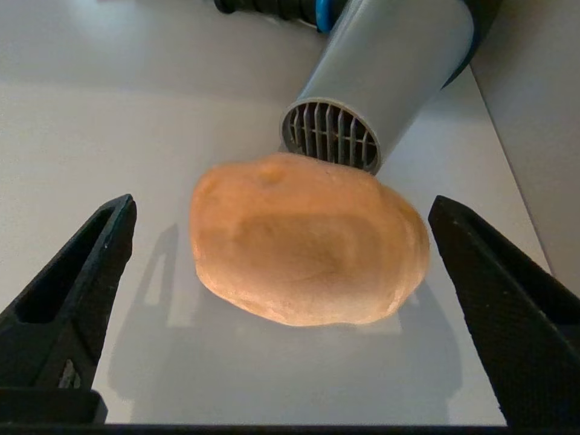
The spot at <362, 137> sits 0.177 m from the camera.
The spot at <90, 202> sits 0.187 m from the camera.
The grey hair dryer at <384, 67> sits 0.180 m from the camera.
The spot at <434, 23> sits 0.193 m from the camera.
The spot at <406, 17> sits 0.189 m from the camera.
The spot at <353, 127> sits 0.175 m from the camera.
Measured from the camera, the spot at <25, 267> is 0.164 m away.
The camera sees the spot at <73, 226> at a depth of 0.178 m.
